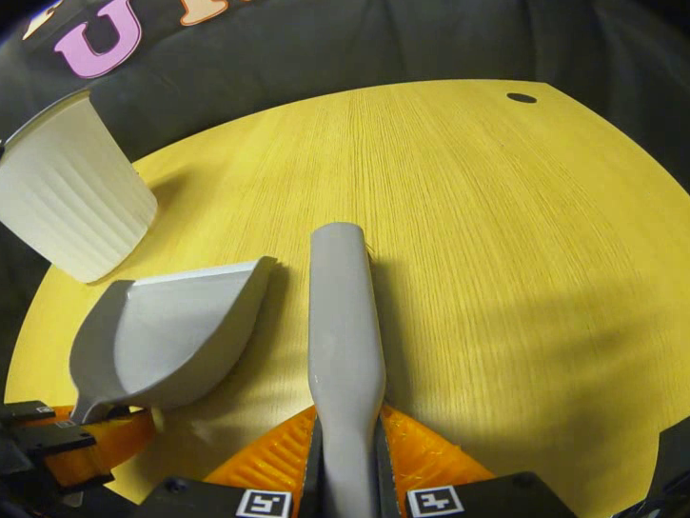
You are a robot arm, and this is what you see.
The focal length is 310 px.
Prompt: What distance separates the surface at (592, 219) from the camera?
Response: 194 mm

Prompt: Could you estimate how far the surface at (94, 296) is from the camera?
Response: 271 mm

Prompt: How far away does the surface at (546, 331) sit from the point where this was shot?
Response: 148 mm

Prompt: what is distance of the surface at (478, 197) to the camera
Response: 231 mm

